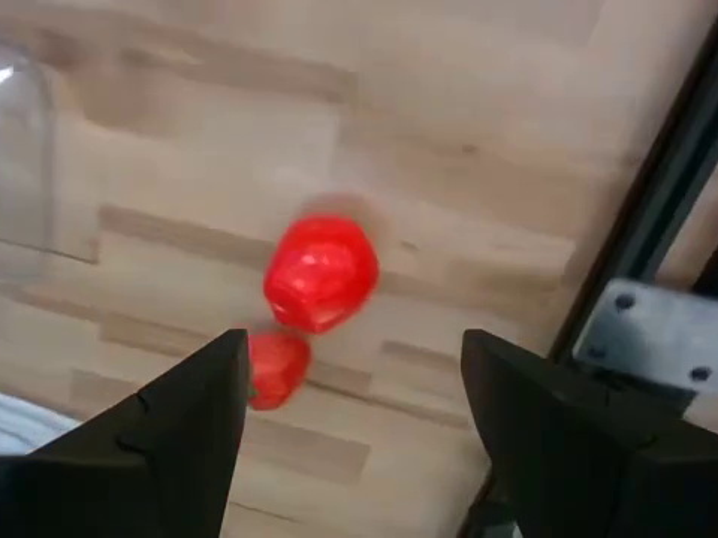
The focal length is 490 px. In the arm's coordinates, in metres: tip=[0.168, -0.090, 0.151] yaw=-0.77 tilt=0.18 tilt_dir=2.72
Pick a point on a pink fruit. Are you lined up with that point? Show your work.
Pink fruit: pixel (320, 274)
Spot straight below the gripper: (395, 176)
Error right in the image ≈ -0.032 m
Error up in the image ≈ -0.037 m
Image right, in the arm's axes = (cos(yaw), sin(yaw)) = (cos(-0.77), sin(-0.77)) = (0.718, -0.696)
Image up, in the arm's axes = (-sin(yaw), cos(yaw)) = (0.696, 0.718)
Move = error right × image right + error up × image up = -0.032 × (0.718, -0.696) + (-0.037) × (0.696, 0.718) = (-0.049, -0.004) m
Target = tip + move = (0.168, -0.090) + (-0.049, -0.004) = (0.119, -0.094) m
Distance to move = √((-0.049)² + (-0.004)²) = 0.049 m
Lined up (within 0.02 m)? 0.049 ≥ 0.02, so no
